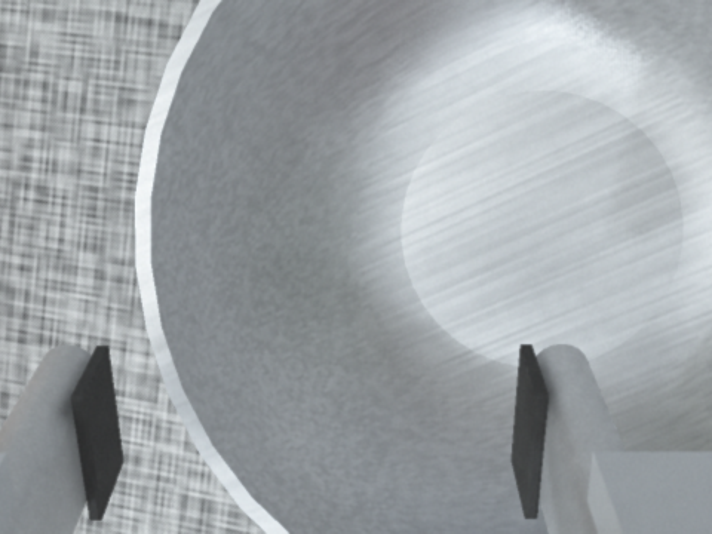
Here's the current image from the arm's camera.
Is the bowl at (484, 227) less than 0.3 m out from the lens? yes
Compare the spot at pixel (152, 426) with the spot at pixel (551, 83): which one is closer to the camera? the spot at pixel (551, 83)
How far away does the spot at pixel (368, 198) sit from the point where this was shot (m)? about 0.202 m
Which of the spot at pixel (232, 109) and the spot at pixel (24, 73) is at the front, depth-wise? the spot at pixel (232, 109)
